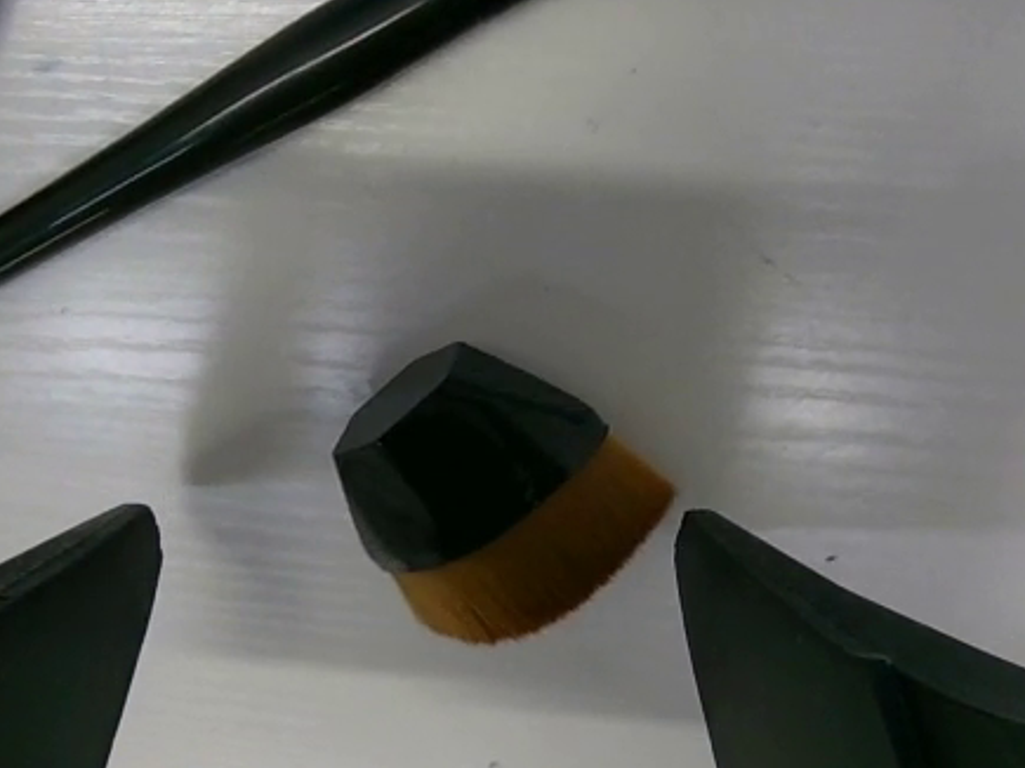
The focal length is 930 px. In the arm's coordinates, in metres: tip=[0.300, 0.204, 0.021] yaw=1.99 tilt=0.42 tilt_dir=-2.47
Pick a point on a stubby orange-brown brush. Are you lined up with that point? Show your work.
Stubby orange-brown brush: pixel (493, 493)
Where the gripper would land: (413, 528)
Error right in the image ≈ 0.014 m
Error up in the image ≈ 0.016 m
Image right, in the arm's axes = (cos(yaw), sin(yaw)) = (cos(1.99), sin(1.99)) = (-0.407, 0.913)
Image up, in the arm's axes = (-sin(yaw), cos(yaw)) = (-0.913, -0.407)
Move = error right · image right + error up · image up = 0.014 · (-0.407, 0.913) + 0.016 · (-0.913, -0.407) = (-0.020, 0.006) m
Target = tip + move = (0.300, 0.204) + (-0.020, 0.006) = (0.280, 0.210) m
Distance to move = √((-0.020)² + 0.006²) = 0.021 m
Lined up (within 0.02 m)? 0.021 ≥ 0.02, so no
